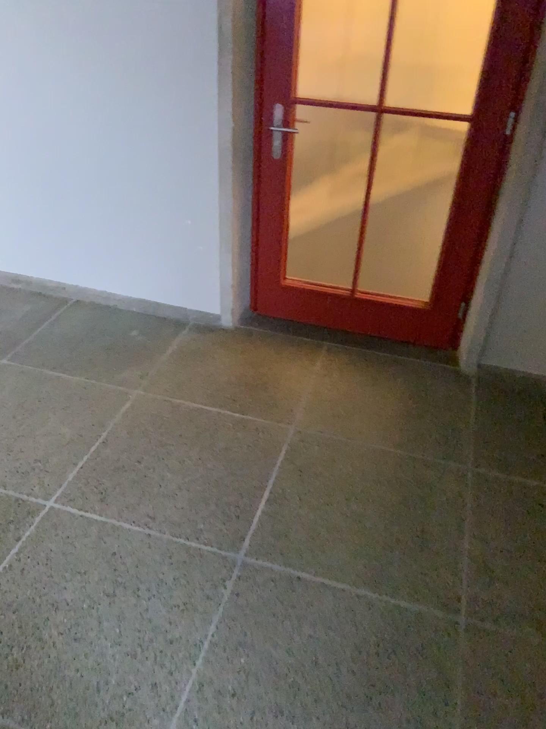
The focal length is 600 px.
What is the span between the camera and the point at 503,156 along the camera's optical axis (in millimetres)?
2465

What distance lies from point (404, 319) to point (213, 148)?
4.05 feet

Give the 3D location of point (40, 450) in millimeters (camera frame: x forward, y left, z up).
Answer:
(2385, 919, -369)

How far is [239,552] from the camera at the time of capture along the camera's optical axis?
203cm

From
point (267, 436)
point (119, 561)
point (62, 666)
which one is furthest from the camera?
point (267, 436)

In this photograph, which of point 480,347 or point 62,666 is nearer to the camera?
point 62,666

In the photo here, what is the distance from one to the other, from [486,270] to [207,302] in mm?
1368

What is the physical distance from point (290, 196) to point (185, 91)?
2.19 ft

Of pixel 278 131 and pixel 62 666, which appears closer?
pixel 62 666

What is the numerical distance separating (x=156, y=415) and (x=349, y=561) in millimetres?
1034

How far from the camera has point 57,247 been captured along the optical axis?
3.25 meters

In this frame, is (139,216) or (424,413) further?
(139,216)

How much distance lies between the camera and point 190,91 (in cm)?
256

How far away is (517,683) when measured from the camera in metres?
1.71

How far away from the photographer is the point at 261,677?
1.70 meters

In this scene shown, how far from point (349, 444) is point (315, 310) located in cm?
90

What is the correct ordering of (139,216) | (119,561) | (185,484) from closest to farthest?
1. (119,561)
2. (185,484)
3. (139,216)

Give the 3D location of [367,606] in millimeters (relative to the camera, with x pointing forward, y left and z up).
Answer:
(1885, -297, -781)

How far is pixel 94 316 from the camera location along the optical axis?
3.20 m

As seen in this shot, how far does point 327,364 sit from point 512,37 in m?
1.55

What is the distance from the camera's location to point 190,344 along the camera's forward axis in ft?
9.93

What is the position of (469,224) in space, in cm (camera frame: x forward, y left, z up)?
(267, -87, 58)

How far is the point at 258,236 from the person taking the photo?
3.01 m
